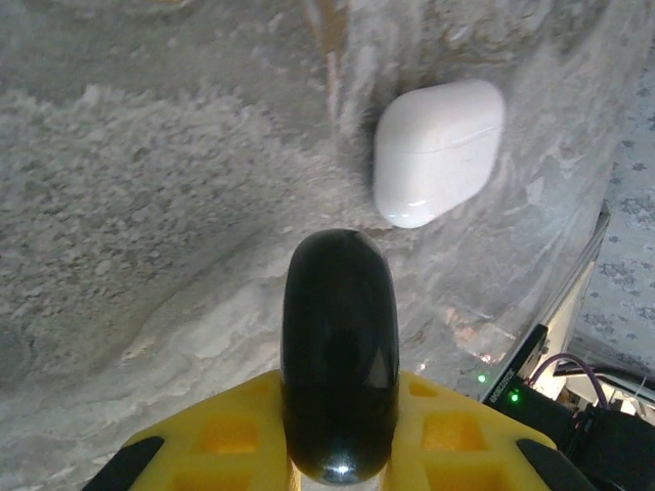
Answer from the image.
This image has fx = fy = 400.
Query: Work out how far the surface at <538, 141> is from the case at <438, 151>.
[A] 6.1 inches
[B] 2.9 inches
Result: [A]
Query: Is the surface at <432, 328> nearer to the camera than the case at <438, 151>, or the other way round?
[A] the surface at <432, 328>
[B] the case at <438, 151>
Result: [B]
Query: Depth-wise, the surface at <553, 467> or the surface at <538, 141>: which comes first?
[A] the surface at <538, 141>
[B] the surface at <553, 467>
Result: [B]
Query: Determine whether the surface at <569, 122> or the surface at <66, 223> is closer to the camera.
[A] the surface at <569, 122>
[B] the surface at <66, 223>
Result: [B]
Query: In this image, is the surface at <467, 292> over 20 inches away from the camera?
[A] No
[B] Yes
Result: [A]
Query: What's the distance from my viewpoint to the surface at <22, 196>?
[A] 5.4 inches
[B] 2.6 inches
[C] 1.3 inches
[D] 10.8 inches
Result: [B]
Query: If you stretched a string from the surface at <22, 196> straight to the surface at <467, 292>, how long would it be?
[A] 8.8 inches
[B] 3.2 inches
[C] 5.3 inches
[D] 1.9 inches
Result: [A]
